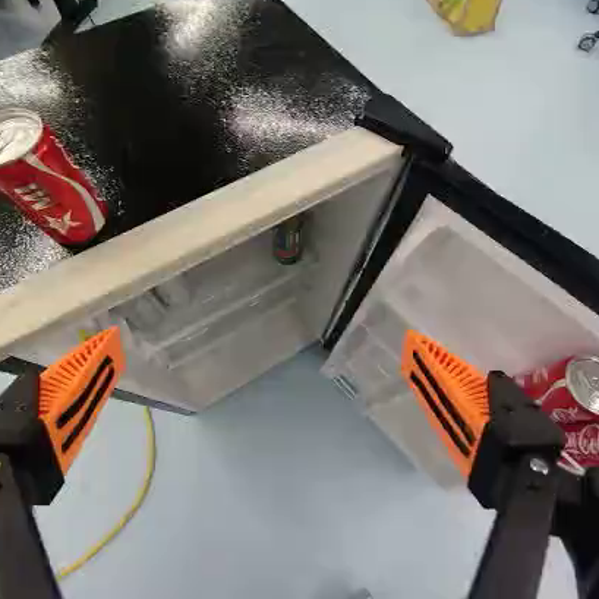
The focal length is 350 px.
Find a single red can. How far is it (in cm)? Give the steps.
Position in the image: (41, 179)
Endpoints: (13, 202), (65, 150)
Span in the image = √((65 − 13)² + (202 − 150)²) = 74 px
Actual span ≈ 5.8 cm
Distance = focal length × actual span ÷ span in the image = 350 × 5.8 ÷ 74 = 27.4 cm
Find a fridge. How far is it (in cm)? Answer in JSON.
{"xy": [160, 87], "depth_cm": 41.5}
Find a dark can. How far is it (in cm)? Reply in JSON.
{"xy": [287, 240], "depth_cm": 65.6}
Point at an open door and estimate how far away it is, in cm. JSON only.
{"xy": [484, 292], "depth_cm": 38.3}
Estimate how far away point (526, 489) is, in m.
0.096
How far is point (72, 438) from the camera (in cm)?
13.2
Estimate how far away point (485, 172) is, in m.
1.352
